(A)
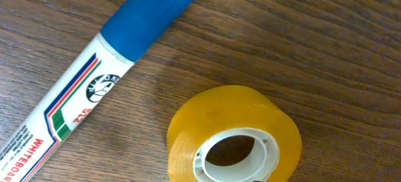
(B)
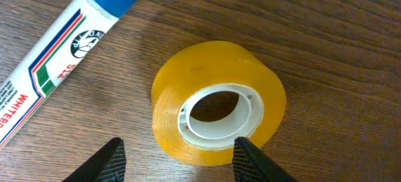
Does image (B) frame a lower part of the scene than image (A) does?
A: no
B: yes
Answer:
B
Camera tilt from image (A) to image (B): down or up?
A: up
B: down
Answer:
B
